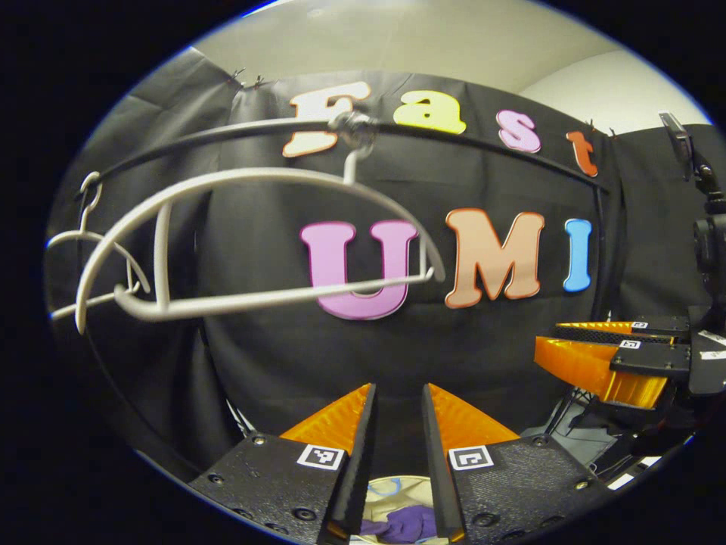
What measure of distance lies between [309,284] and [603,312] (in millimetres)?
991

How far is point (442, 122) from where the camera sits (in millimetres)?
582

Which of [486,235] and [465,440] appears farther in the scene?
[486,235]

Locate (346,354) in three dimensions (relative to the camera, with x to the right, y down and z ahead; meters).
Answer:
(-0.050, 0.254, 0.630)

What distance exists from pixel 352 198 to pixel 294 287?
0.31 m

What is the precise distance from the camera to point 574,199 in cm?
56.1

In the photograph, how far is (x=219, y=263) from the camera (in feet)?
2.05

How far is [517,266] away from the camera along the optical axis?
0.58 meters

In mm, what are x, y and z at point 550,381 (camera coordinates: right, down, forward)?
(671, 464, 605)

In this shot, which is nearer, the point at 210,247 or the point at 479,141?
the point at 479,141

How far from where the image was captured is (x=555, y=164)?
0.771 feet

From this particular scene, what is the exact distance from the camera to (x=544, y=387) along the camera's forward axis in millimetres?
611

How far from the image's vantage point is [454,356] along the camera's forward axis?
0.62 metres

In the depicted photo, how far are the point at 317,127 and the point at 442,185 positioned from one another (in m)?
0.50

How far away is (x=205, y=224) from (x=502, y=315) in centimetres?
93.7

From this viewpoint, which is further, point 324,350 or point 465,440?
point 324,350

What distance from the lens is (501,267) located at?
585 mm
